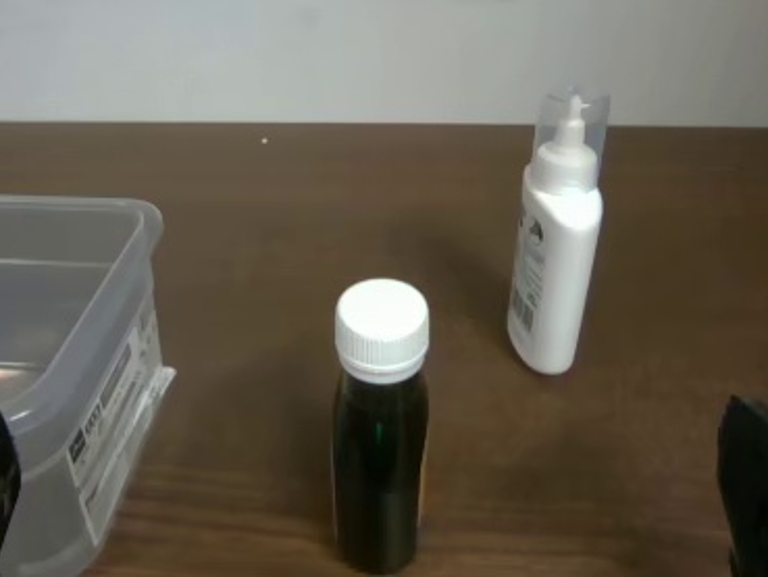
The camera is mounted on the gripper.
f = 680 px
If you read the image row by row starting at the top edge, which of the white cap @ (379,307) or the white spray bottle @ (560,192) comes up first?
the white spray bottle
Mirror the photo across its vertical centre line. From the white spray bottle @ (560,192), which way is the white cap @ (379,307) now, right or left?
right
To drag a cursor across this photo from the white spray bottle @ (560,192) to the white cap @ (379,307), which way would you move the mouse, left or right?
left
